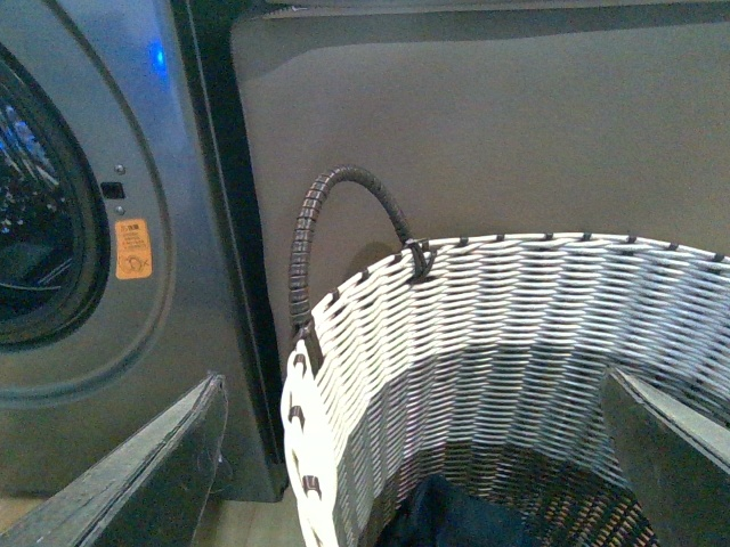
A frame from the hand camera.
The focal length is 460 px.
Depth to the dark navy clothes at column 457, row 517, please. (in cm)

About 49.3 centimeters from the camera.

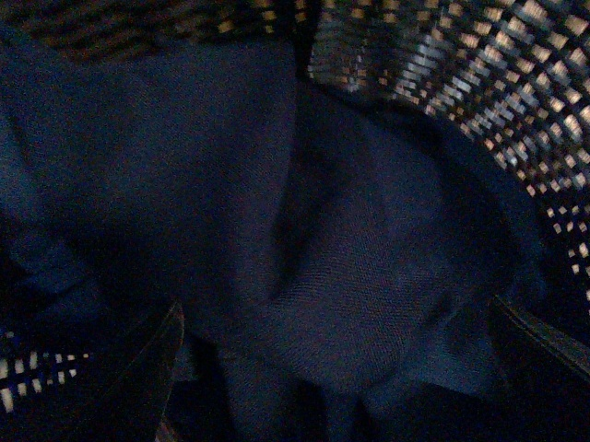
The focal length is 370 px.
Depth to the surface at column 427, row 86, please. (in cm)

About 23.1 centimeters from the camera.

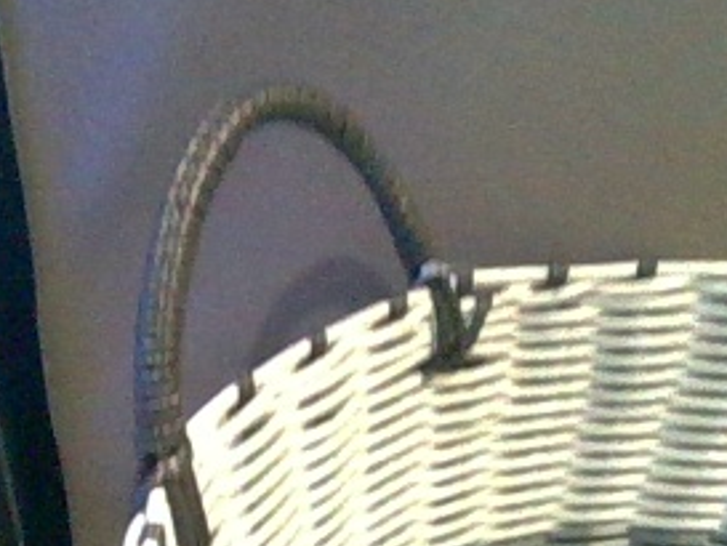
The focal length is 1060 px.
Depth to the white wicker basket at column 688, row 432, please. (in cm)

About 36.9 centimeters from the camera.

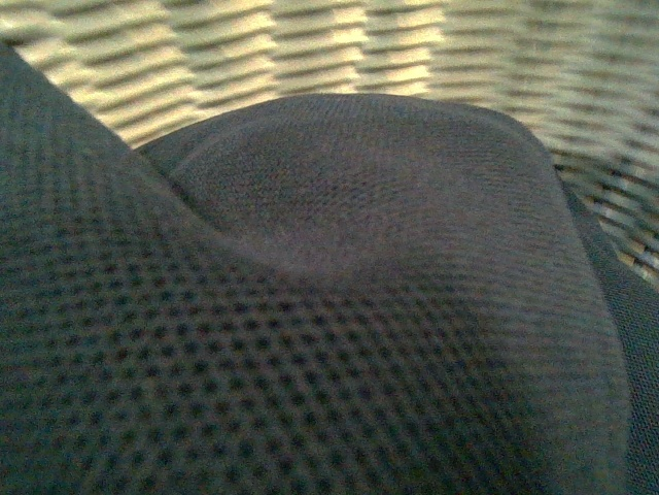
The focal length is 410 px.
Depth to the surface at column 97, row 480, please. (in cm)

About 4.8 centimeters from the camera.

